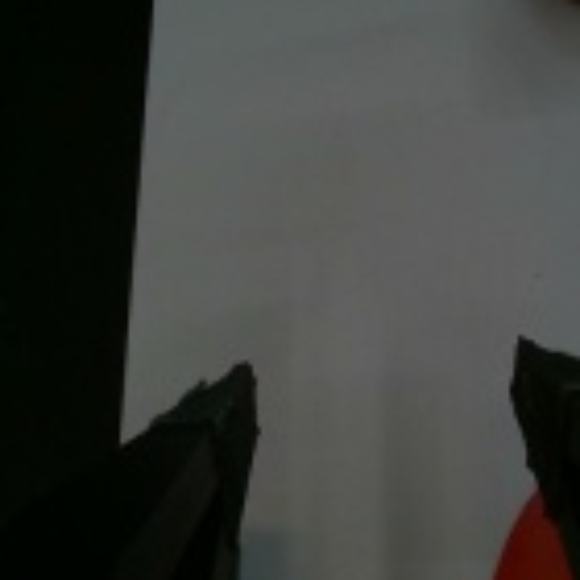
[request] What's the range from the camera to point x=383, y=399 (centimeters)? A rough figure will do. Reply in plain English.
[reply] Point x=383, y=399 sits 27 centimeters from the camera.
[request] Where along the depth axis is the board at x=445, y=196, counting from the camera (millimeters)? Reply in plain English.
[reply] From the viewpoint of this photo, the board at x=445, y=196 is 283 millimeters away.
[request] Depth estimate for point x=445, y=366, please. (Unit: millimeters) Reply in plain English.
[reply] From the viewpoint of this photo, point x=445, y=366 is 263 millimeters away.
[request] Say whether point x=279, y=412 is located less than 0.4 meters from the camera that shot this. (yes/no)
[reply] yes
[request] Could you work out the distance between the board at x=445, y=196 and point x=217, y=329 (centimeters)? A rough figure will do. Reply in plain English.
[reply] The actual distance between the board at x=445, y=196 and point x=217, y=329 is close to 11 centimeters.
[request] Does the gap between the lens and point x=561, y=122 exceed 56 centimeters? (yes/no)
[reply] no
